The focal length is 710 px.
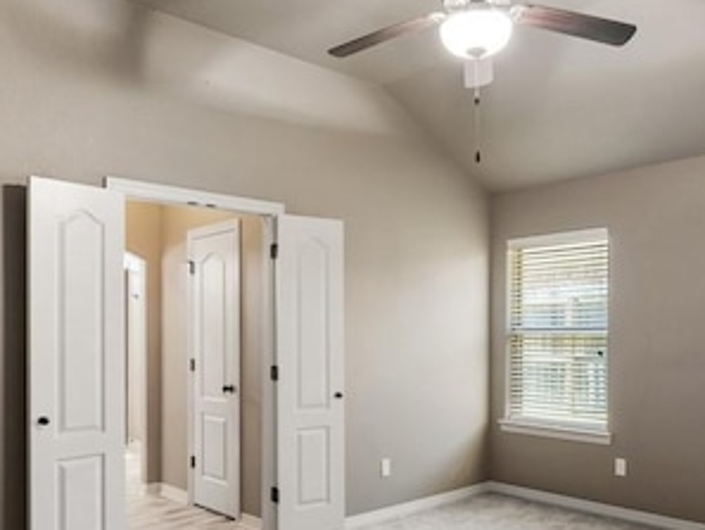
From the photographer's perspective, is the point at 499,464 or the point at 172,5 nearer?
the point at 172,5

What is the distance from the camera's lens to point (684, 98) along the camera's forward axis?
174 inches

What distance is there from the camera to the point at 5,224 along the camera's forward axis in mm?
3621

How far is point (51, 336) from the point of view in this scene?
356 centimetres

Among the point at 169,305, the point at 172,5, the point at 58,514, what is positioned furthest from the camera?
the point at 169,305

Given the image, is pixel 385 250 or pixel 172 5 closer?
pixel 172 5

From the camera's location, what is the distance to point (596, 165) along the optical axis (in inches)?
209

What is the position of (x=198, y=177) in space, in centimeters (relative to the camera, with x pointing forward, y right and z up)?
(438, -90, 50)

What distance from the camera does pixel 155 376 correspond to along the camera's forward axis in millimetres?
6214

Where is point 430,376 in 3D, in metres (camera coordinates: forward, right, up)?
(5.49, 0.62, -0.89)

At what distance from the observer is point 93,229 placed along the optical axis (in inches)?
148

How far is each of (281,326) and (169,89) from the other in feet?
5.01

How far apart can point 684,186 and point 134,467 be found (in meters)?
5.90

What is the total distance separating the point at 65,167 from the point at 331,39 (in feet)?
5.67

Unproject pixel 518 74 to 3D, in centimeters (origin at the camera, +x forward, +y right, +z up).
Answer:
(475, 108, 120)

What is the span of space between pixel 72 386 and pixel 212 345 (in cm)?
188

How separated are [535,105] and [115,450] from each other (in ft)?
11.3

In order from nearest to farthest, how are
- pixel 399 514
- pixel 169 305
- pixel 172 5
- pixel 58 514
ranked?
pixel 58 514, pixel 172 5, pixel 399 514, pixel 169 305

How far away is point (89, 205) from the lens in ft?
12.3

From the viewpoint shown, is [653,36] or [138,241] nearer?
[653,36]

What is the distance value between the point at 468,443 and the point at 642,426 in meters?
1.43

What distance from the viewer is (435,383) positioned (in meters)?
5.52

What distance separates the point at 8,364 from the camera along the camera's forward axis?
11.6 feet
